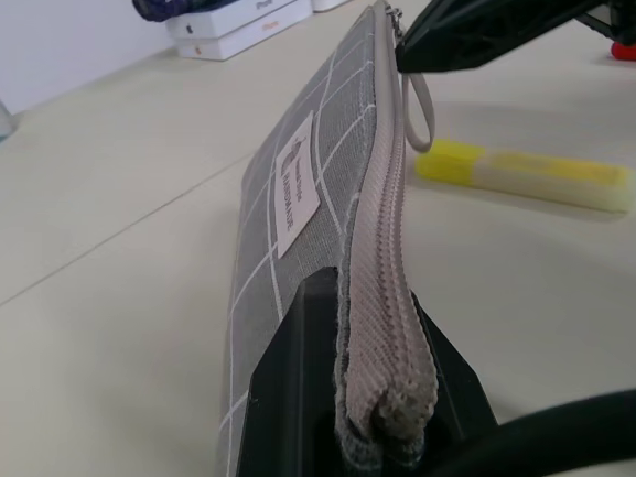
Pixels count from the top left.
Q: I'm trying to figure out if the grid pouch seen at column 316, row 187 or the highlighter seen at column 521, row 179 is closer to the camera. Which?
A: The grid pouch
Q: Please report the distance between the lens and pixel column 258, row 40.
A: 540 millimetres
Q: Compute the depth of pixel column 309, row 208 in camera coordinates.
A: 126 millimetres
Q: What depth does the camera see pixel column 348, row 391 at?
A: 58 millimetres
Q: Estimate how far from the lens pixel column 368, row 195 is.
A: 84 millimetres
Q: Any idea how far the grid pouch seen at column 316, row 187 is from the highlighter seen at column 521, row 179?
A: 145 millimetres
